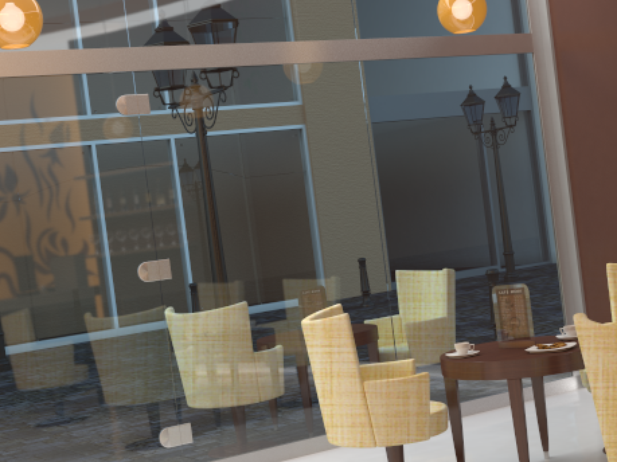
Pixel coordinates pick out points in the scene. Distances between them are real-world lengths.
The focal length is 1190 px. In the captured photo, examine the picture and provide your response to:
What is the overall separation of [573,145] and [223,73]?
2792 mm

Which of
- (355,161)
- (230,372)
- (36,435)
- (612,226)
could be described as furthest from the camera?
(612,226)

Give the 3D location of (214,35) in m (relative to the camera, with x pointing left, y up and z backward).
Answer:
(0.59, 1.21, -7.42)

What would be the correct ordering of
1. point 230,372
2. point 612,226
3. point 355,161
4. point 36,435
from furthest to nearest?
point 612,226, point 355,161, point 230,372, point 36,435

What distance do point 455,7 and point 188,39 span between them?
163 cm

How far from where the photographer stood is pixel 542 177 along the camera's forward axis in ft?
28.7

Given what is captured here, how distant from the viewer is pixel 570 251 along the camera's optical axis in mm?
8812

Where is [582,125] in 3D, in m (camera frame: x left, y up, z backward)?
(-1.97, 0.76, -8.61)

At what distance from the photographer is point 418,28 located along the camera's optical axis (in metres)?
8.25

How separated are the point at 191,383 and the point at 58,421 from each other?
86 centimetres

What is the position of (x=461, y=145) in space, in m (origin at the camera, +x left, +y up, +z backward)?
(-1.07, 0.60, -8.38)

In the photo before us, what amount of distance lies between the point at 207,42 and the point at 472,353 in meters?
2.63

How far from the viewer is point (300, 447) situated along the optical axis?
755cm

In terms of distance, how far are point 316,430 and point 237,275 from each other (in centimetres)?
114

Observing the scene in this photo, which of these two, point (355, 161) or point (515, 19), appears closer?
point (355, 161)

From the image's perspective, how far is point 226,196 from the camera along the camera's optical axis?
740 cm

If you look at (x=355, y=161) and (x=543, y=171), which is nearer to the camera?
(x=355, y=161)

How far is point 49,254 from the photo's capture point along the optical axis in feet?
22.3

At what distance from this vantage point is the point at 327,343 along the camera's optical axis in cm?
581

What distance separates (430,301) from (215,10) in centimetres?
245

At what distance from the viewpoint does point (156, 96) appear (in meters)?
7.19

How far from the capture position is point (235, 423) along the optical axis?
7.34 metres

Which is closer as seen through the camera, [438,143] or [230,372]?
[230,372]
